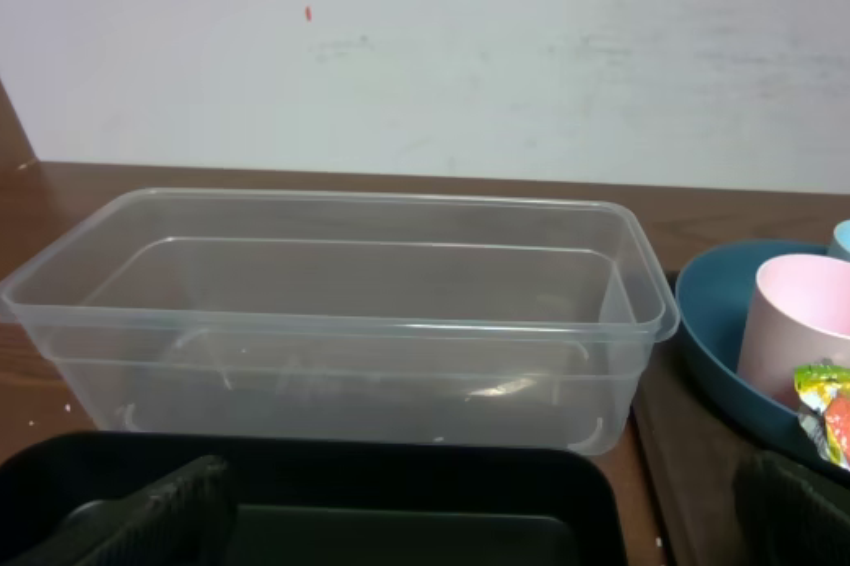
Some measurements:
Prompt: How far is the pink cup beyond where the jaws currently end, along the gripper axis (cm)?
Response: 18.9cm.

Prompt: Do you need to move left to be aligned with the pink cup? Answer yes or no.
Response: no

